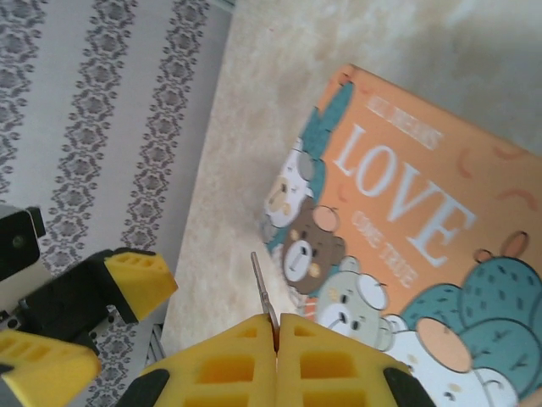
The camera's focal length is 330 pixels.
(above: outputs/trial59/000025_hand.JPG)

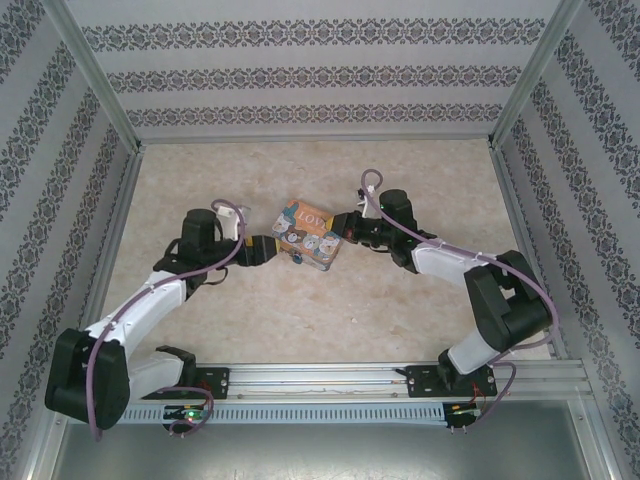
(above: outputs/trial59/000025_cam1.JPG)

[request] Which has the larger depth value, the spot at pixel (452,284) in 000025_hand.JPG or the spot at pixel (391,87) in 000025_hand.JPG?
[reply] the spot at pixel (391,87) in 000025_hand.JPG
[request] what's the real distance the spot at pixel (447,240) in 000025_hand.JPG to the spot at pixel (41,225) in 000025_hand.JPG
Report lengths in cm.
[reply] 25.7 centimeters
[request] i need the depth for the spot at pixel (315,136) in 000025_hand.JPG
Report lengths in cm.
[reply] 20.8 centimeters
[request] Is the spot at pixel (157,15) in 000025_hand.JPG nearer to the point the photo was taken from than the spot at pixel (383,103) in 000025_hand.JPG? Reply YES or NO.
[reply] NO
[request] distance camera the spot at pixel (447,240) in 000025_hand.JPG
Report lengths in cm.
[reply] 12.3 centimeters
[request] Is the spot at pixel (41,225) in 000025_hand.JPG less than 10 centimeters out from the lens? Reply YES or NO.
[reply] NO
